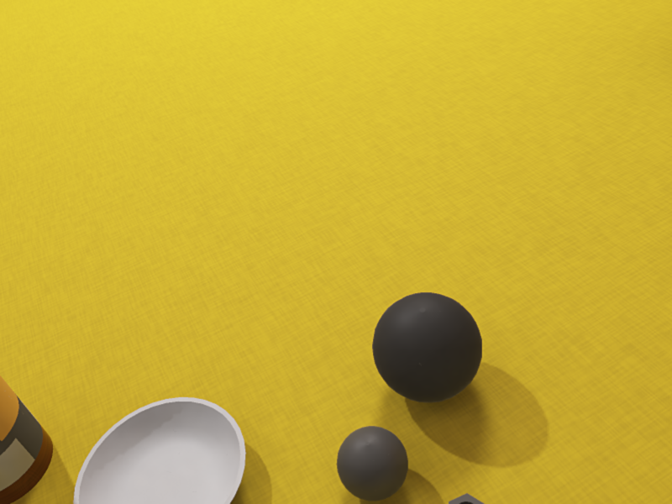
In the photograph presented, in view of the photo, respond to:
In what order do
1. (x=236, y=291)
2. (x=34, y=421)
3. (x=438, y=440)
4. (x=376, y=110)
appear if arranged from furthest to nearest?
(x=376, y=110)
(x=236, y=291)
(x=34, y=421)
(x=438, y=440)

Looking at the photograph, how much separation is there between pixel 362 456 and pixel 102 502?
0.162 m

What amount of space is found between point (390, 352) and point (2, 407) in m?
0.229

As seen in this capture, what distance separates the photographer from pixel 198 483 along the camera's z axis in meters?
0.396

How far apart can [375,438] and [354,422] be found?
57 mm

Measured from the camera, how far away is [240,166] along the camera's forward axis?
25.62 inches

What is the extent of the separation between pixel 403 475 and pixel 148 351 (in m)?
0.223

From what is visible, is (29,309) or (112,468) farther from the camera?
(29,309)

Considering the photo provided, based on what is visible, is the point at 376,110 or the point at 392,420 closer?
the point at 392,420

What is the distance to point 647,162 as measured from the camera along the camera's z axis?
0.553 meters

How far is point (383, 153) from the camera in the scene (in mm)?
627

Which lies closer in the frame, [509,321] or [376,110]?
[509,321]

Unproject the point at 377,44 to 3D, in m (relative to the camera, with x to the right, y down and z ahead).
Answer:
(0.050, -0.251, 0.801)

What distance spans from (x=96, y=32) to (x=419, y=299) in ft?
2.630

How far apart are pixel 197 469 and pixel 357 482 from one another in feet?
0.355

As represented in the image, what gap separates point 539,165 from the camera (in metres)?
0.574

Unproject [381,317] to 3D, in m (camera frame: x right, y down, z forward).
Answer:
(0.028, 0.040, 0.403)

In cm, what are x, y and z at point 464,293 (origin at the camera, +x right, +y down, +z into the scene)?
(9.2, 3.0, 47.8)

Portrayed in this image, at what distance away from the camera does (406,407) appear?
1.363 feet

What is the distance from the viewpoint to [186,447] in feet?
1.365

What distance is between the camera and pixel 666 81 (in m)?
0.638

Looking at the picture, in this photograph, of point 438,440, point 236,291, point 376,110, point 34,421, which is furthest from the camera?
point 376,110

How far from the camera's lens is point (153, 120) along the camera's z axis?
751 millimetres
